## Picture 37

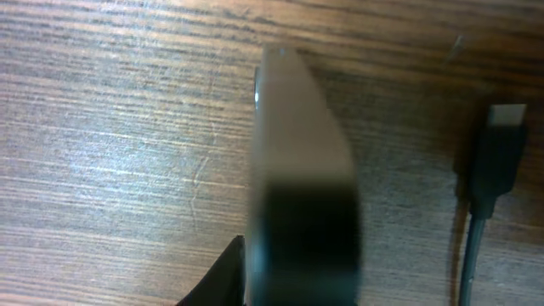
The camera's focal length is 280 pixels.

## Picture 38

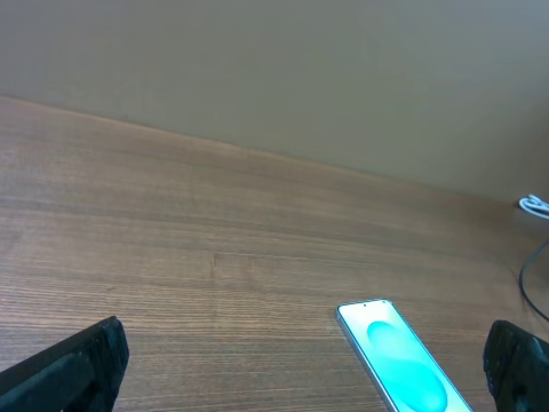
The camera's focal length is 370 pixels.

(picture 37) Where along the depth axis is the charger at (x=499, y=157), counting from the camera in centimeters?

8.6

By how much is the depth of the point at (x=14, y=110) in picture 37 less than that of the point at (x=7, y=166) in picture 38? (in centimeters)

32.2

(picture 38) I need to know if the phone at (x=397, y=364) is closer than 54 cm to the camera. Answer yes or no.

yes

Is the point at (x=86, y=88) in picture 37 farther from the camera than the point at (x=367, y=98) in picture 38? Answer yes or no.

no

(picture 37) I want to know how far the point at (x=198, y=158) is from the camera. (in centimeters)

9.8

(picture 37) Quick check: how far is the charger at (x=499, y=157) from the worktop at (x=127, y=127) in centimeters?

12.2

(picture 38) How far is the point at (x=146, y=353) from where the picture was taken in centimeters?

27.6

